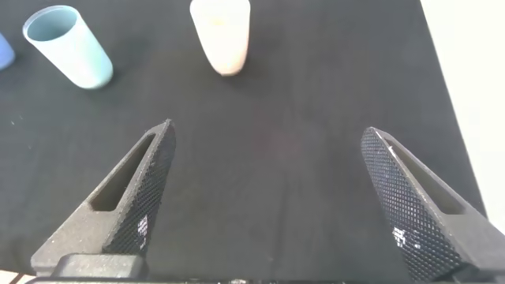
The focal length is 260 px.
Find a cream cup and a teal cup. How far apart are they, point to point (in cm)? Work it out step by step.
Cream cup: at (222, 35), depth ≈ 33.2 cm
Teal cup: at (70, 46), depth ≈ 33.6 cm
Offset in the image plane ≈ 20.3 cm
Depth offset = 33.6 − 33.2 = 0.4 cm
Total distance = √(offset in the image plane² + depth offset²) = √(20.3² + 0.4²) = 20.3 cm
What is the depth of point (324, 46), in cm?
43.8
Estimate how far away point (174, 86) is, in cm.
40.9
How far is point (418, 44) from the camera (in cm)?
43.6
